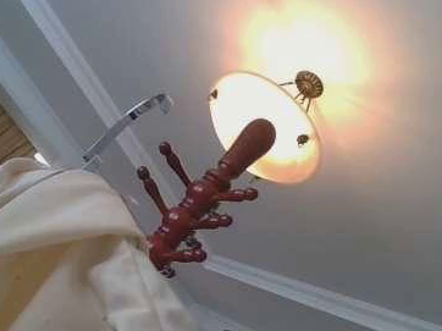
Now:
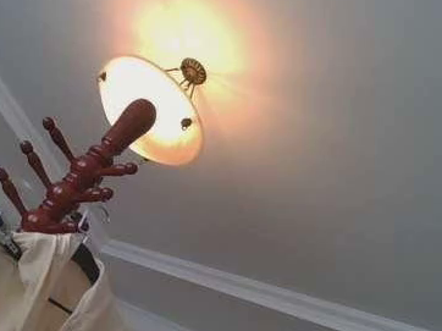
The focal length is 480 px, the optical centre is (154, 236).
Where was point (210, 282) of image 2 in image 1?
[322, 305]
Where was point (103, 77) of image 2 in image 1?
[214, 95]
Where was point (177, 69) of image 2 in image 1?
[292, 82]
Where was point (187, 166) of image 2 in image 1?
[302, 184]
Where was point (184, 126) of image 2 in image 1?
[301, 143]
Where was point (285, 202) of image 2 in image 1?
[411, 221]
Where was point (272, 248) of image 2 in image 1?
[395, 271]
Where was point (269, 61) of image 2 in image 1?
[397, 70]
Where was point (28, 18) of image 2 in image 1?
[139, 41]
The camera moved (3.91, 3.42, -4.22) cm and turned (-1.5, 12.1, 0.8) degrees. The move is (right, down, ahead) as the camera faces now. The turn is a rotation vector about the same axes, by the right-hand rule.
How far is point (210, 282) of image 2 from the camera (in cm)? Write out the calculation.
Match in image 1: (322, 305)
Lens distortion: small
Corrected for the turn = (322, 305) rotated by (1.5, -12.1, -0.8) degrees = (215, 288)
Disparity in y = 288 - 282 = 6 px, too small to triangulate
Depth by eye ~ 365.2 cm
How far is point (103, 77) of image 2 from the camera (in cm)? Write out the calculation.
Match in image 1: (214, 95)
Lens distortion: small
Corrected for the turn = (214, 95) rotated by (1.5, -12.1, -0.8) degrees = (110, 82)
Disparity in x = 110 - 103 = 7 px, too small to triangulate
Depth by eye ~ 202.3 cm
